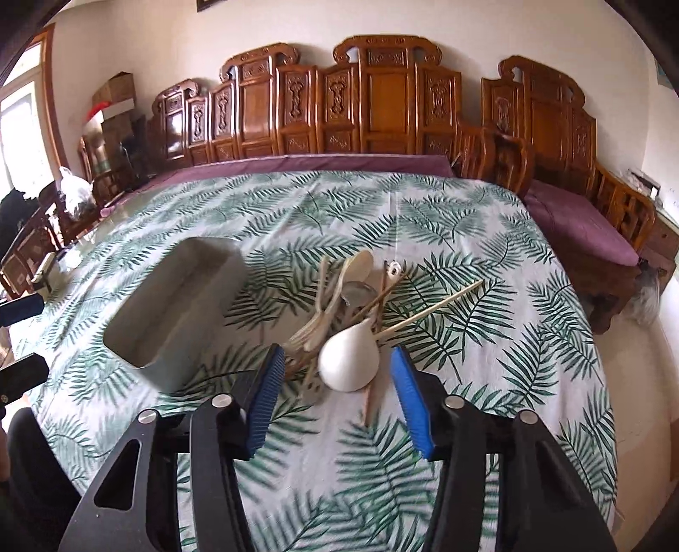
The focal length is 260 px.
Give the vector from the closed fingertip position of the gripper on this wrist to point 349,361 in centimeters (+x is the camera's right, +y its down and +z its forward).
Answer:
(0.9, 2.9, 9.4)

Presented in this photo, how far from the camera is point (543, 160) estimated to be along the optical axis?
86.3 centimetres

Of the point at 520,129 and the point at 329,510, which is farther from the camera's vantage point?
the point at 520,129

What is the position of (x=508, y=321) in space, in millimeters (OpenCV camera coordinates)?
(202, 41, 261)

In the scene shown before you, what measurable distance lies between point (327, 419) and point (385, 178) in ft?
1.75

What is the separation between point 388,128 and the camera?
1049 mm

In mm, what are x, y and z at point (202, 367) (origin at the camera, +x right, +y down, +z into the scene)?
(-146, 87, 246)

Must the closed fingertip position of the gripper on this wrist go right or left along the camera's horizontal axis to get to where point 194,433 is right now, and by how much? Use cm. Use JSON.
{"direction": "left", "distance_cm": 4.2}

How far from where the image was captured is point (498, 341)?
0.24 metres

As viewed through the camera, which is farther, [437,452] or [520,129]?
[520,129]

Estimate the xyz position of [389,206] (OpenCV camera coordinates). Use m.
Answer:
(0.097, -0.151, 0.471)

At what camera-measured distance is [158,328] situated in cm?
28.6

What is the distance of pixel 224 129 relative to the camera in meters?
1.24

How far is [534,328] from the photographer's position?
0.25 m

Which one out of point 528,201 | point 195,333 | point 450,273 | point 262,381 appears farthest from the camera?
point 528,201

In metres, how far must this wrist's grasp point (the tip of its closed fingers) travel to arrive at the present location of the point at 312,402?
0.11

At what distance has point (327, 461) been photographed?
177mm

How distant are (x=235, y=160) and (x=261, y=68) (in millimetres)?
567

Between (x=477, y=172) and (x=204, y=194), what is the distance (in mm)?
801

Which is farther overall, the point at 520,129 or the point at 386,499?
the point at 520,129

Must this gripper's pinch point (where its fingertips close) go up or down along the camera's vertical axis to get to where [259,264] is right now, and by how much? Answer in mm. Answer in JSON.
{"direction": "up", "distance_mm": 68}

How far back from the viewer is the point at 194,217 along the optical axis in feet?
1.70

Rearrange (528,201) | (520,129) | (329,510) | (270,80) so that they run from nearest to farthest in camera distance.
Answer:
(329,510), (528,201), (520,129), (270,80)

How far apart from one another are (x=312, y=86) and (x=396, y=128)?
479 mm

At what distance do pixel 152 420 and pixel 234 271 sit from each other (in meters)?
0.26

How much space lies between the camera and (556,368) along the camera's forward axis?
0.668ft

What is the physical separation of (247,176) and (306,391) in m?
0.65
